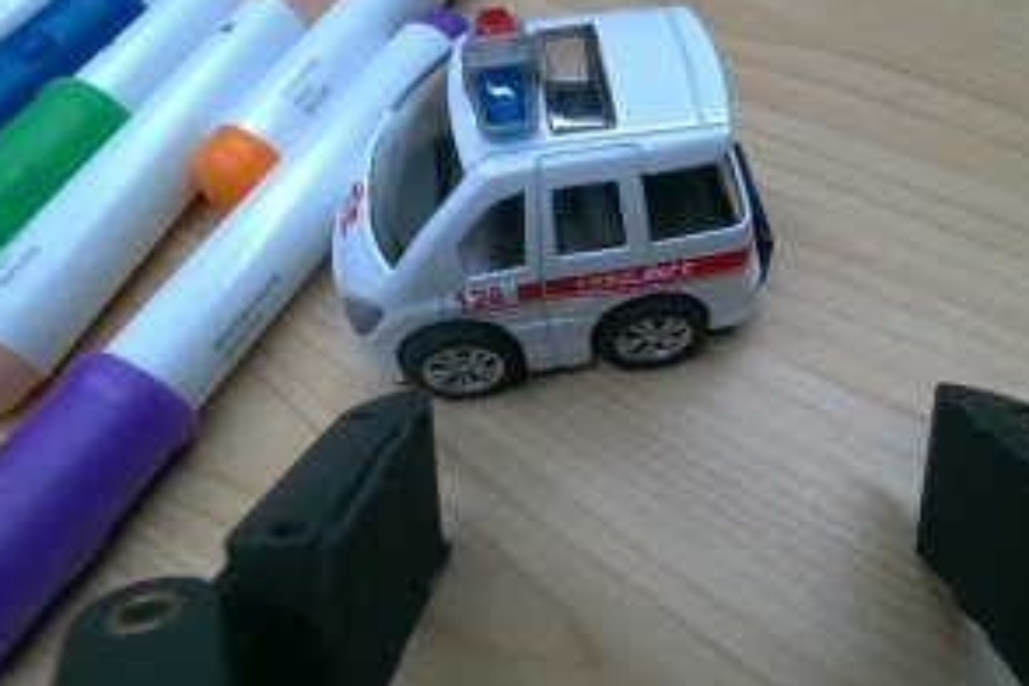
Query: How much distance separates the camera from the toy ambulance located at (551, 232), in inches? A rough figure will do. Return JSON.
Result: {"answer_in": 4}
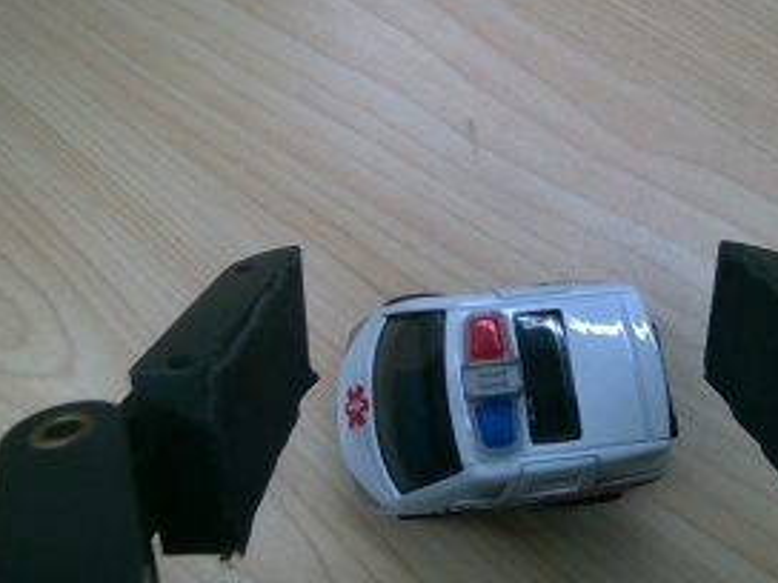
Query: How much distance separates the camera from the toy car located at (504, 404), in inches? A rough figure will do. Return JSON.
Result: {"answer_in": 4}
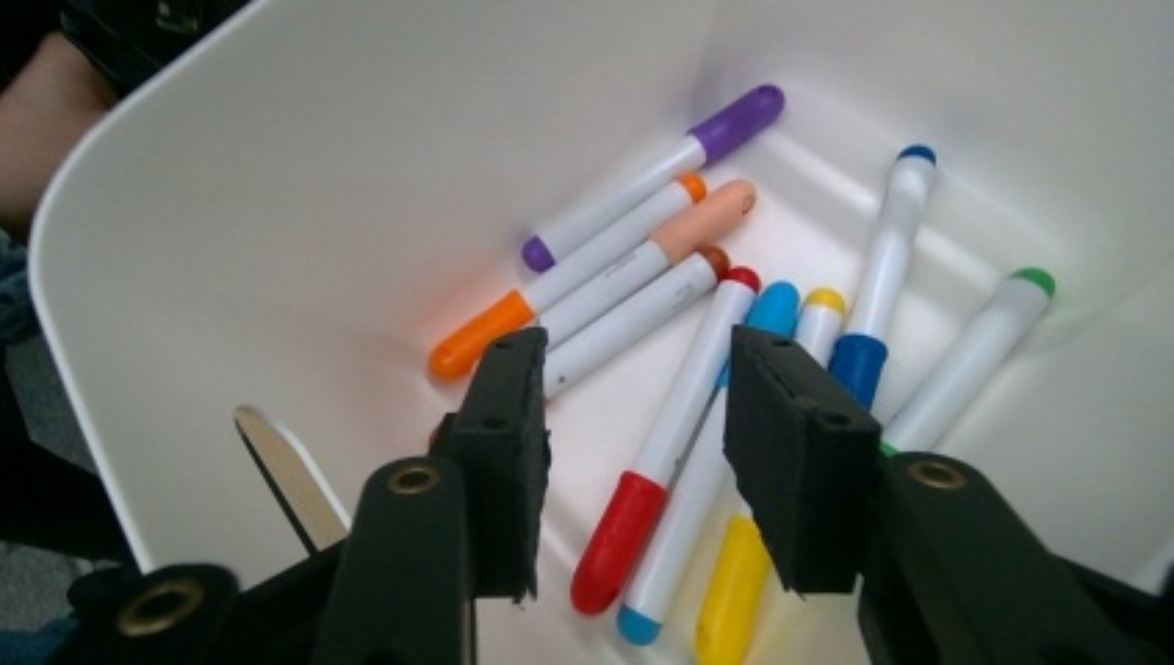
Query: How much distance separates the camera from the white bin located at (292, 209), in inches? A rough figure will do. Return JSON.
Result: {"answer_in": 7}
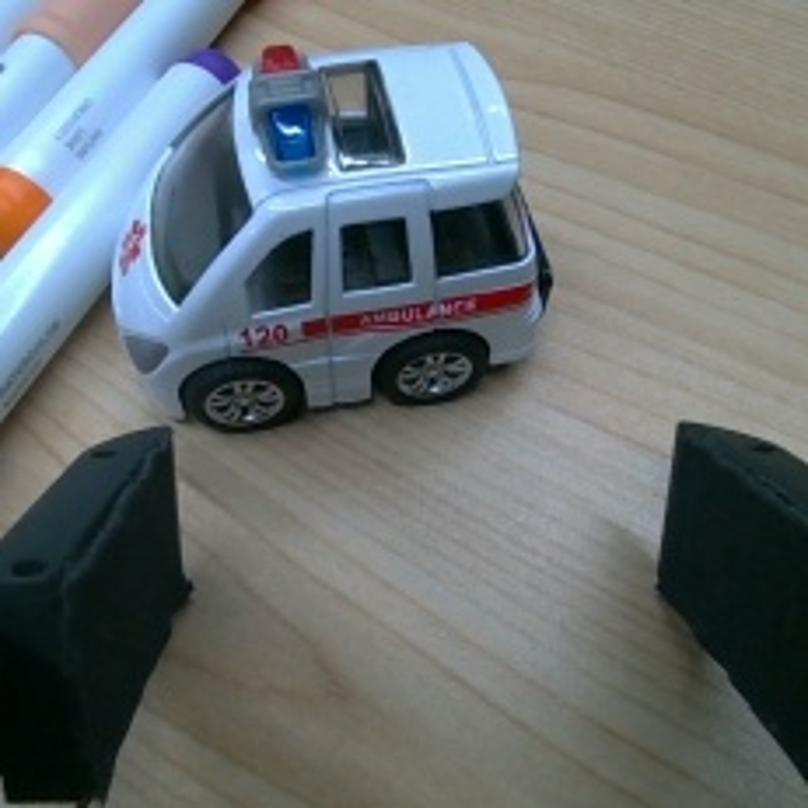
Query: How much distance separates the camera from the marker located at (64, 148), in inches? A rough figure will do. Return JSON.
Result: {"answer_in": 5}
